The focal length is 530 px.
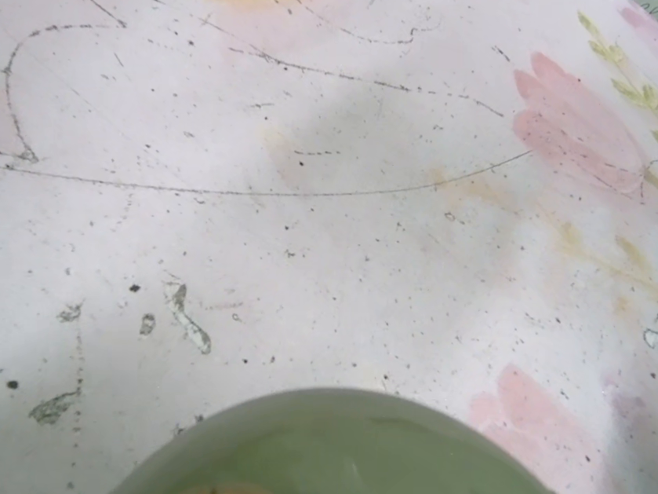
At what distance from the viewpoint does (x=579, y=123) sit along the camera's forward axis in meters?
0.322

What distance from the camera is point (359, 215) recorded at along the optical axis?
0.689ft

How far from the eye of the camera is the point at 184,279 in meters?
0.165

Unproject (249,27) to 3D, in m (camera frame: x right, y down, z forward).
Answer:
(-0.036, -0.093, 0.239)

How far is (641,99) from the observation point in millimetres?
378

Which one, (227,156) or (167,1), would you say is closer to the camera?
(227,156)

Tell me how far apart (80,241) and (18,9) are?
0.093 m

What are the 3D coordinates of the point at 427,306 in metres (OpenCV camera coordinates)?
(0.037, 0.021, 0.201)

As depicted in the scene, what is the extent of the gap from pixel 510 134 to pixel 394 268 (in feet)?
0.414

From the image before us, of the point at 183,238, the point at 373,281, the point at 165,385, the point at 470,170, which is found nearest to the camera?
the point at 165,385

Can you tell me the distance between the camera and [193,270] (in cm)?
16.8

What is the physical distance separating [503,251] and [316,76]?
11.2 cm

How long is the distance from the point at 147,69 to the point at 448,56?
17.1 centimetres

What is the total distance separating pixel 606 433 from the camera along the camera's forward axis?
0.207m

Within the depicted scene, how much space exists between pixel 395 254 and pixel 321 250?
0.107ft

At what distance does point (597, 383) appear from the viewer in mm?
218

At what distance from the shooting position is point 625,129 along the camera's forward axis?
1.133 feet

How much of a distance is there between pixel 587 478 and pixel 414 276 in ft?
0.303

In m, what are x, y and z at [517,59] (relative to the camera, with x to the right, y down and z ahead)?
(0.118, -0.110, 0.332)

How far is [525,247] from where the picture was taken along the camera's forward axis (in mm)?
243

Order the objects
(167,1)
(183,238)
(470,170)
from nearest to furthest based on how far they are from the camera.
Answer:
(183,238)
(167,1)
(470,170)

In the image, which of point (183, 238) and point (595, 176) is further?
point (595, 176)

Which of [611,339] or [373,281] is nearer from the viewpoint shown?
[373,281]
